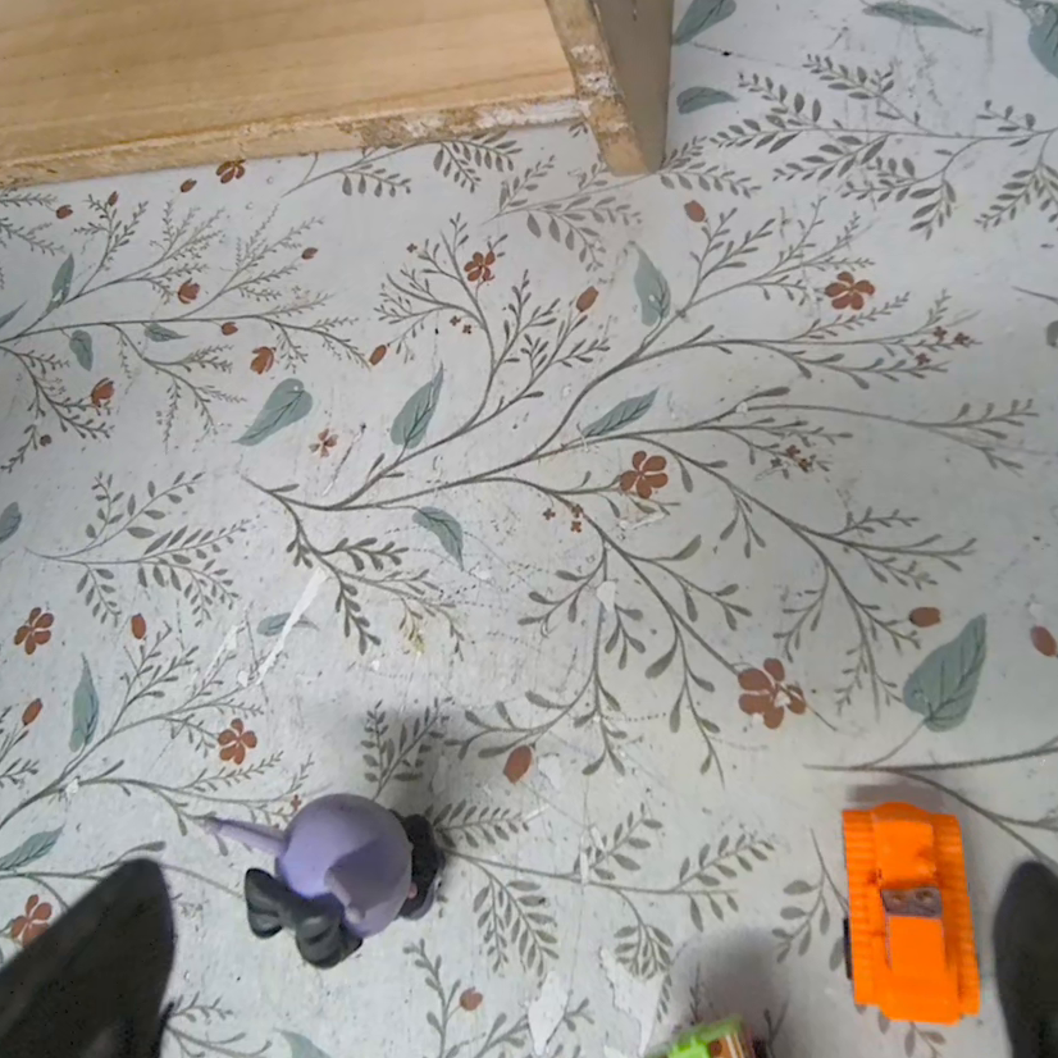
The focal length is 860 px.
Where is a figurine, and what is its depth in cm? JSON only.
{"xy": [360, 860], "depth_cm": 22.1}
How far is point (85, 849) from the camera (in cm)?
29.6
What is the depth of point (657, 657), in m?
0.267
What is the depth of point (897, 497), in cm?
26.4
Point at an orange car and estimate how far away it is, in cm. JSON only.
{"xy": [915, 956], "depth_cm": 19.5}
